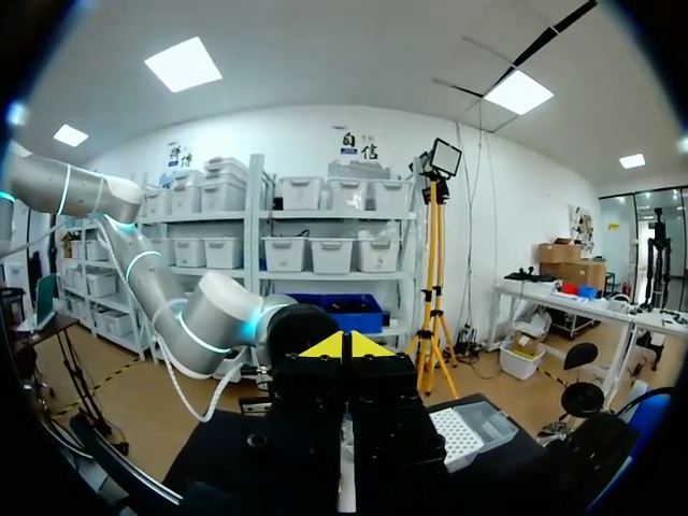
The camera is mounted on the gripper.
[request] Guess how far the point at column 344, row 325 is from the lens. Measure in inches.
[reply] The point at column 344, row 325 sits about 57.2 inches away.
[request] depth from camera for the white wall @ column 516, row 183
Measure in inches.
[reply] 90.2 inches.
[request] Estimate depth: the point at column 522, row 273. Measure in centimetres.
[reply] 173.5 centimetres or so.
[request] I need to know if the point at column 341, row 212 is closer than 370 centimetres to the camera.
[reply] Yep
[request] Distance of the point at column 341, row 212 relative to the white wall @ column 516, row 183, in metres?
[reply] ~2.479 metres
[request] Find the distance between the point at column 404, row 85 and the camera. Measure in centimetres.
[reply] It's 165.4 centimetres away.
